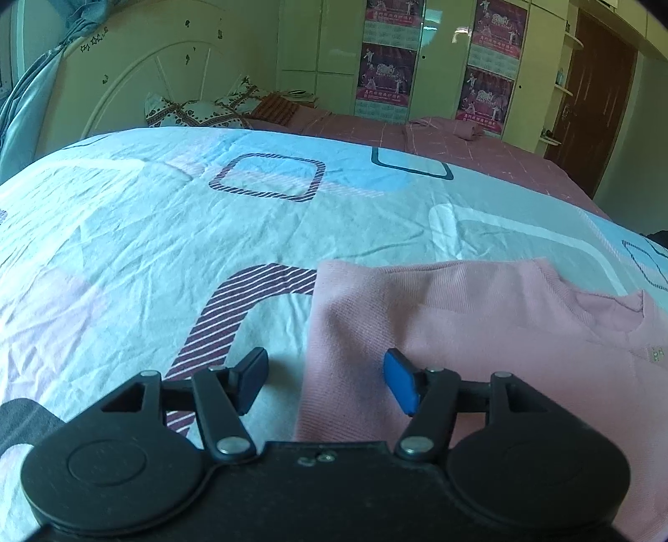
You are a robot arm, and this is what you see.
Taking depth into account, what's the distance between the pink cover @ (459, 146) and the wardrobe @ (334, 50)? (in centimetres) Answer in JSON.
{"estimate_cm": 124.1}
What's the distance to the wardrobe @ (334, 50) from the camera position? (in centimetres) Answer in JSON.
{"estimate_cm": 172.4}
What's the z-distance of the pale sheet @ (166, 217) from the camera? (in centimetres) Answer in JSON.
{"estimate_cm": 23.2}
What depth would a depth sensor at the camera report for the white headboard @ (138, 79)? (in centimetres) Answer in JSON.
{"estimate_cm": 69.3}
